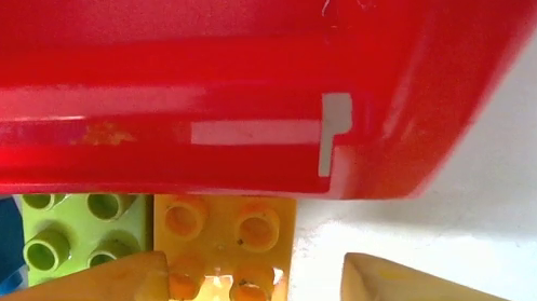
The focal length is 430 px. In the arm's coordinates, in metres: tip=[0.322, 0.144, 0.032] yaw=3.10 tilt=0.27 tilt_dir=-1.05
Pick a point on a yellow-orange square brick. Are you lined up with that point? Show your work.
Yellow-orange square brick: pixel (227, 277)
Where the gripper would land: (258, 267)
Error right in the image ≈ -0.007 m
Error up in the image ≈ -0.003 m
Image right, in the arm's axes = (cos(yaw), sin(yaw)) = (cos(3.10), sin(3.10)) = (-0.999, 0.042)
Image up, in the arm's axes = (-sin(yaw), cos(yaw)) = (-0.042, -0.999)
Move = error right × image right + error up × image up = -0.007 × (-0.999, 0.042) + (-0.003) × (-0.042, -0.999) = (0.007, 0.003) m
Goal = tip + move = (0.322, 0.144) + (0.007, 0.003) = (0.329, 0.147) m
Distance to move = √(0.007² + 0.003²) = 0.008 m
Lined up (within 0.02 m)? 0.008 < 0.02, so yes
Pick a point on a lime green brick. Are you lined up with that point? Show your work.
Lime green brick: pixel (80, 234)
Where the gripper would land: (258, 267)
Error right in the image ≈ -0.042 m
Error up in the image ≈ 0.005 m
Image right, in the arm's axes = (cos(yaw), sin(yaw)) = (cos(3.10), sin(3.10)) = (-0.999, 0.042)
Image up, in the arm's axes = (-sin(yaw), cos(yaw)) = (-0.042, -0.999)
Move = error right × image right + error up × image up = -0.042 × (-0.999, 0.042) + 0.005 × (-0.042, -0.999) = (0.042, -0.007) m
Goal = tip + move = (0.322, 0.144) + (0.042, -0.007) = (0.364, 0.137) m
Distance to move = √(0.042² + (-0.007)²) = 0.043 m
Lined up (within 0.02 m)? 0.043 ≥ 0.02, so no
